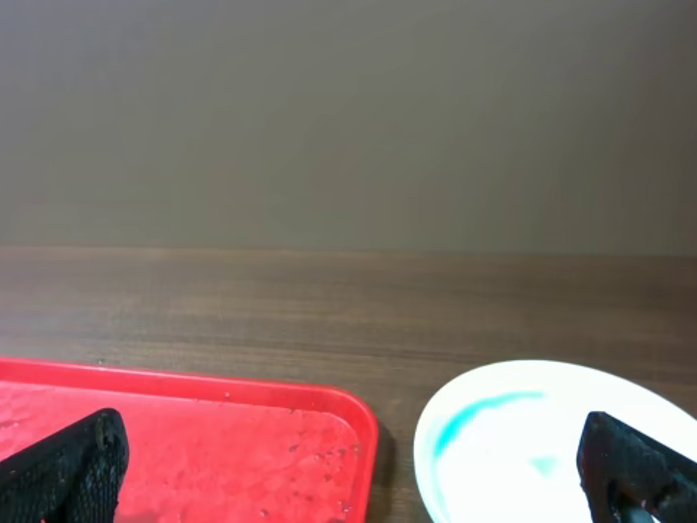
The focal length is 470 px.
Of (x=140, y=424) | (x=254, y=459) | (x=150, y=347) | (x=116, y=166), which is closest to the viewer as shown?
(x=254, y=459)

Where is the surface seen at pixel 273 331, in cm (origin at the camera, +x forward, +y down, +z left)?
(47.3, 7.0, 7.5)

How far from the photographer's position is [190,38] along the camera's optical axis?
55.9 centimetres

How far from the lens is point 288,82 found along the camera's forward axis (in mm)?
565

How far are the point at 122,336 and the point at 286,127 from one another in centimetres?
30.8

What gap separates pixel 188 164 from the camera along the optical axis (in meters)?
0.63

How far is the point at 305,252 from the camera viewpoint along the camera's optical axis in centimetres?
64.8

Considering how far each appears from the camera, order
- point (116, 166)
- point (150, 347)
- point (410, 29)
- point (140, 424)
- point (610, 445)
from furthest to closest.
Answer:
point (116, 166), point (410, 29), point (150, 347), point (140, 424), point (610, 445)

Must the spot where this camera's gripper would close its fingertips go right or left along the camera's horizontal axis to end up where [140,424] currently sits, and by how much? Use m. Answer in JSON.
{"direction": "left", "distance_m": 0.159}

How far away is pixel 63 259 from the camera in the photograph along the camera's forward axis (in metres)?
0.67

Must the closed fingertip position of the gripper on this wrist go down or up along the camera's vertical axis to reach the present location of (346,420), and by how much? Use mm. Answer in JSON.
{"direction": "down", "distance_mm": 83}

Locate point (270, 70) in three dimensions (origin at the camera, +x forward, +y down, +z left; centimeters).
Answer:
(56.2, -22.8, 9.3)

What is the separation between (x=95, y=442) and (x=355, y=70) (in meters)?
0.53

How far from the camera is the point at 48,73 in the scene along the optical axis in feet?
1.98

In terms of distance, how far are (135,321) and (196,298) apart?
0.07 m

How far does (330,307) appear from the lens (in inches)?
20.08

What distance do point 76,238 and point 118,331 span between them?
0.30 metres

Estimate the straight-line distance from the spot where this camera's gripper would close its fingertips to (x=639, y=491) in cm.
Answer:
5.1

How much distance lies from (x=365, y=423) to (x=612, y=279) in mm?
369

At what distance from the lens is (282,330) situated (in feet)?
1.56

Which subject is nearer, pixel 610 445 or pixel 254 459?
pixel 610 445

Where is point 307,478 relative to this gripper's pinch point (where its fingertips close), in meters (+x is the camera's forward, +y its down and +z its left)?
(0.212, 0.107, 0.028)

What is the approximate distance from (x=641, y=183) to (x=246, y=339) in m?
0.49

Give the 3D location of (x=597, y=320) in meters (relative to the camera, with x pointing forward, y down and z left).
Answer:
(0.461, 0.058, -0.246)

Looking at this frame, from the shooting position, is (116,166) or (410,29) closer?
(410,29)

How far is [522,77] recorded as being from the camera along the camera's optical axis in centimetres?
52.4
